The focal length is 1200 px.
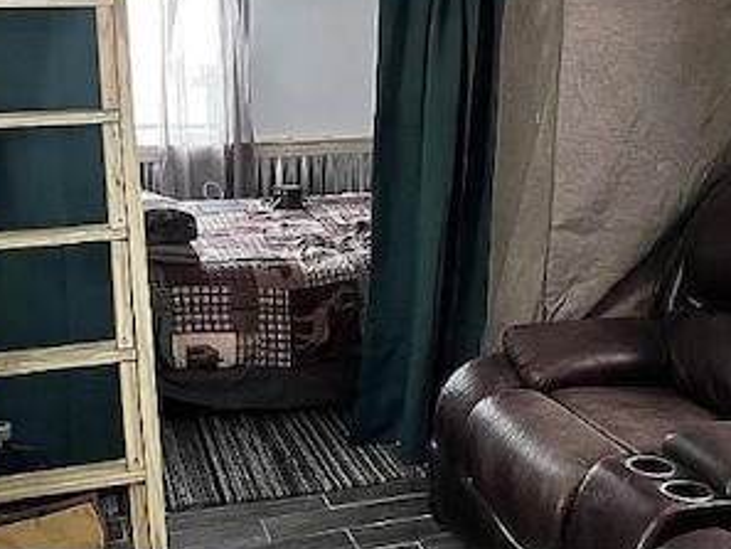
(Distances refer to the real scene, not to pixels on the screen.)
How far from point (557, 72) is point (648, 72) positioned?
29 cm

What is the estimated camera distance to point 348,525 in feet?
12.1

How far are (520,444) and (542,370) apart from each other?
14.5 inches

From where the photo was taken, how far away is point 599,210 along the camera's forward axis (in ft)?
11.7

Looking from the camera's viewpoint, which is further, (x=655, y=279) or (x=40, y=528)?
(x=655, y=279)

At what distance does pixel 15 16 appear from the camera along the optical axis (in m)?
3.32

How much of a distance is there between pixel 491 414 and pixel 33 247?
4.31 feet

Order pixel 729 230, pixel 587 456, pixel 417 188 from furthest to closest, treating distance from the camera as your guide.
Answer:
pixel 417 188 → pixel 729 230 → pixel 587 456

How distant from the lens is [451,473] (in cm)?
341

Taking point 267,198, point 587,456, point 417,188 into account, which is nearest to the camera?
point 587,456

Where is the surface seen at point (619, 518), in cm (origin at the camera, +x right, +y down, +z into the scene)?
(54, 52, 255)

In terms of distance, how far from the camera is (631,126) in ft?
11.5

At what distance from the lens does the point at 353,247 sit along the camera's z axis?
496cm

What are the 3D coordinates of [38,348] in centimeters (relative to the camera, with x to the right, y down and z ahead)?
(-92, 20, 354)

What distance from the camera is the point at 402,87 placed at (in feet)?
12.8

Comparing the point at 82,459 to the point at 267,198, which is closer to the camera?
the point at 82,459

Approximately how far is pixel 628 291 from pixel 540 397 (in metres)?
0.62

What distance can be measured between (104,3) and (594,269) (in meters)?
1.60

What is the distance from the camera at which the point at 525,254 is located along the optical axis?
3634mm

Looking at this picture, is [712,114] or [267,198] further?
[267,198]

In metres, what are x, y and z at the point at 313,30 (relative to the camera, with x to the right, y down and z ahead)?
(-0.30, -1.41, 6.93)

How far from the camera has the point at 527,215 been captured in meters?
3.61

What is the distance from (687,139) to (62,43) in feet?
6.05
